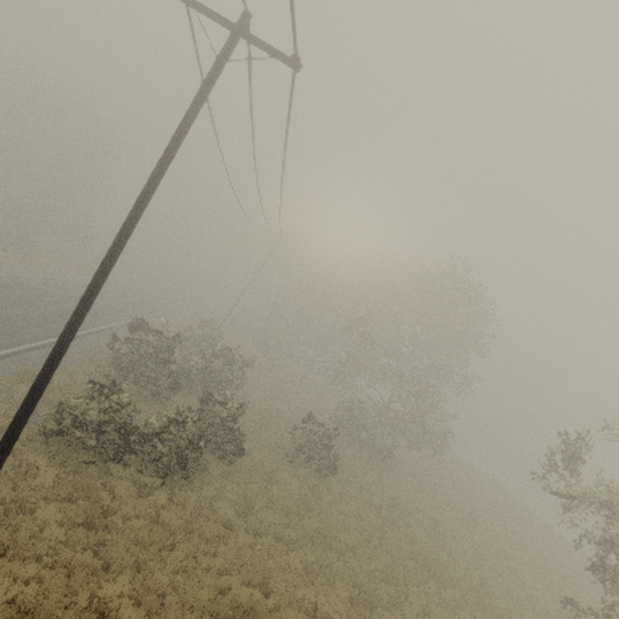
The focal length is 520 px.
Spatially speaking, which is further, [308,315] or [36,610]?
[308,315]

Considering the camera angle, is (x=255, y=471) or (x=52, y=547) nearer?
(x=52, y=547)

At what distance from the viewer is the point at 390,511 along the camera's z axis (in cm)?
2542

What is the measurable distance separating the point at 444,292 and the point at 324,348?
44.8 ft

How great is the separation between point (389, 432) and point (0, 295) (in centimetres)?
2440

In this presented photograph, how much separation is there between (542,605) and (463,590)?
6046 millimetres

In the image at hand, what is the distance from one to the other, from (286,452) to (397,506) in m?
6.54

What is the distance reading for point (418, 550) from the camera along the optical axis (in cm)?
2177

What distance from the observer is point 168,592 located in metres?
12.1

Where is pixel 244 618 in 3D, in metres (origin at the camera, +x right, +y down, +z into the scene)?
(-1.57, 7.60, 12.59)

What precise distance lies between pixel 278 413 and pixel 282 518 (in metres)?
14.4

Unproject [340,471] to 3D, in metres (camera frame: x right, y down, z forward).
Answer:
(1.78, 8.88, 27.86)

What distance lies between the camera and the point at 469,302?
112ft

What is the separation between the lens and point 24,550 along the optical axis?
11356 millimetres

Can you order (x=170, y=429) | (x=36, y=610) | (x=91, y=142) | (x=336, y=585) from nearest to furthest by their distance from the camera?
(x=36, y=610) → (x=336, y=585) → (x=170, y=429) → (x=91, y=142)

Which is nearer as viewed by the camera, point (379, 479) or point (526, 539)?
point (379, 479)

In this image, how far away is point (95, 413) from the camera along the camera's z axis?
15.9m

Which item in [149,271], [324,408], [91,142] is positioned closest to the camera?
[324,408]
